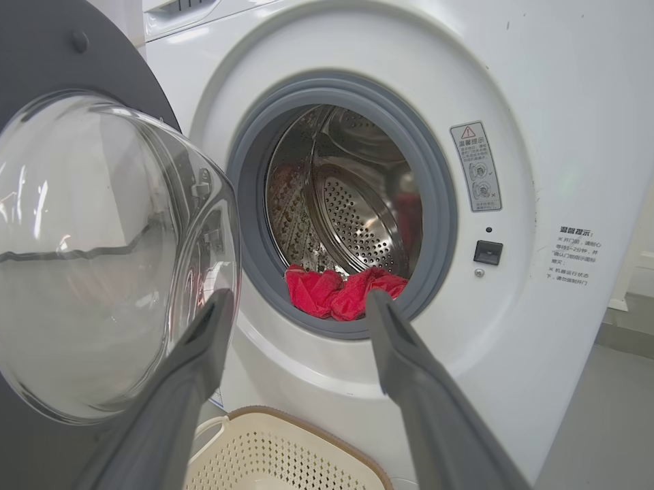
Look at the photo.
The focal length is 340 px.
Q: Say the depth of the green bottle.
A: I can't spot any green bottle.
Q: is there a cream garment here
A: No.
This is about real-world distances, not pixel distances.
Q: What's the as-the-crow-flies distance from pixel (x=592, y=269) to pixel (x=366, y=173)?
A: 53.1 cm.
